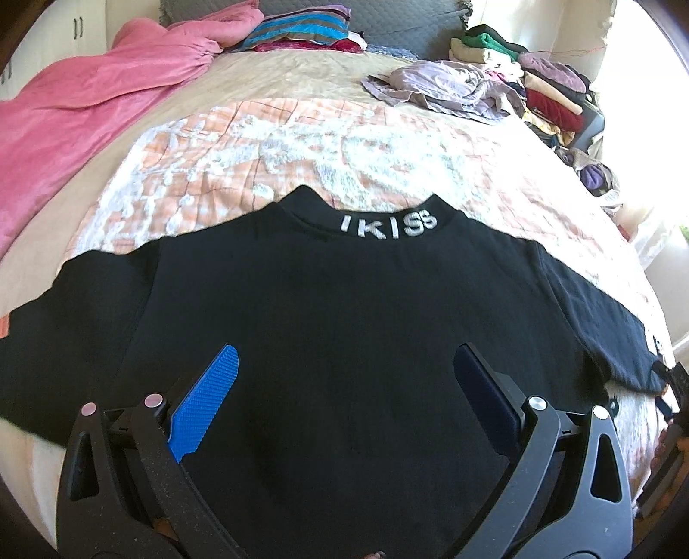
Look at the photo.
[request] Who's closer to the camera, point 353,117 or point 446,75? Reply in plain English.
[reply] Measured from the camera, the closer of point 353,117 and point 446,75 is point 353,117.
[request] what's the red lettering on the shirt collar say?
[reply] The collar lettering is white, not red, and it looks like "IKISS".
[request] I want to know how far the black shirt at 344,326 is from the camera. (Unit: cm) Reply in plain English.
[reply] Looking through the camera, the black shirt at 344,326 is about 16.0 cm away.
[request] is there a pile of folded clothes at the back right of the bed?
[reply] Yes, there's a stack of folded clothes at the back right.
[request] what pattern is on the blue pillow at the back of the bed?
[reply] It has stripes.
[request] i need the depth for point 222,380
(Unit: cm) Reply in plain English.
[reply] Point 222,380 has a depth from the camera of 9.4 cm.
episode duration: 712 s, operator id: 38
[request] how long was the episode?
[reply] 712 s
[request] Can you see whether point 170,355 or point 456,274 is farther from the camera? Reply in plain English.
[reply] Between point 456,274 and point 170,355, the one that lies farther from the camera is point 456,274.
